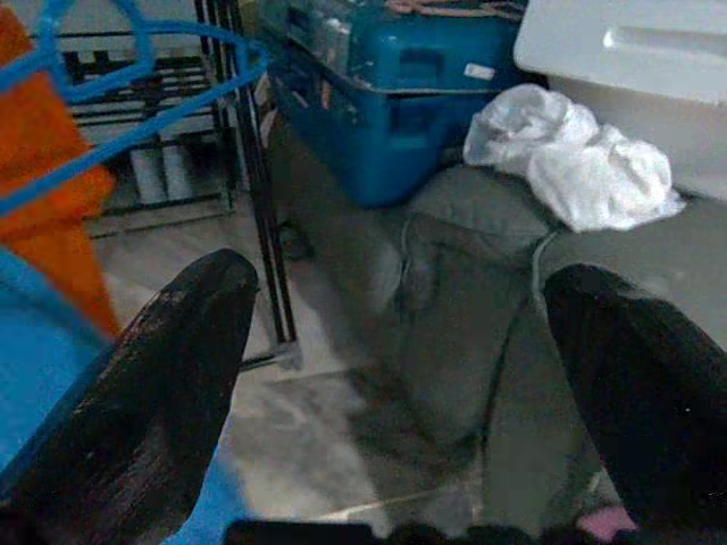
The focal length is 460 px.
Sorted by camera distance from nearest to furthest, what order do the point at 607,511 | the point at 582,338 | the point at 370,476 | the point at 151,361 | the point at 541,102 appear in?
the point at 151,361 < the point at 582,338 < the point at 607,511 < the point at 541,102 < the point at 370,476

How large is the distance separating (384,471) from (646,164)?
0.675 metres

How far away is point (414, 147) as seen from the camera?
0.690 metres

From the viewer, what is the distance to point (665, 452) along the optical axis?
66 mm

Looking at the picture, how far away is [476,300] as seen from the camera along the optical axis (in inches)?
24.03

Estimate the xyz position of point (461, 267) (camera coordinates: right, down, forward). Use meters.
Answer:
(0.126, 0.000, 0.619)

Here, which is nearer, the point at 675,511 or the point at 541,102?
the point at 675,511

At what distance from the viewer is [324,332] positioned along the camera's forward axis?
1.126 m

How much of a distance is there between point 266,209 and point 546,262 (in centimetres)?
59.7

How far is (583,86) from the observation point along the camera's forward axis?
0.553 m

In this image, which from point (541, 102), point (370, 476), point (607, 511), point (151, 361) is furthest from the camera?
point (370, 476)

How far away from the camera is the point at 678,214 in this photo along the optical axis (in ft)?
1.586

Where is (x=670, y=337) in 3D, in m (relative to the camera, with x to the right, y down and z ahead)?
(0.046, 0.011, 0.069)

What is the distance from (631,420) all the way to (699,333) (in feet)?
0.056

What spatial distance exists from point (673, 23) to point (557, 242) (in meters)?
0.249

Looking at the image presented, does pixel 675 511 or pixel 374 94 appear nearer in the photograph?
pixel 675 511

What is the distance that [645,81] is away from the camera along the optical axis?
1.616ft

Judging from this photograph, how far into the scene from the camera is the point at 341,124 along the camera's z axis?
0.703 m

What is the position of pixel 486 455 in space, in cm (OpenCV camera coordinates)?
(17.9, 28.5, 69.3)

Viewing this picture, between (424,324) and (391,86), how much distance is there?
0.372 metres

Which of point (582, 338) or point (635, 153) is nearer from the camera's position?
point (582, 338)

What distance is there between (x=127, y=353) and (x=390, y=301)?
0.713 m

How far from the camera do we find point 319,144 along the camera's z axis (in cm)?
82.8
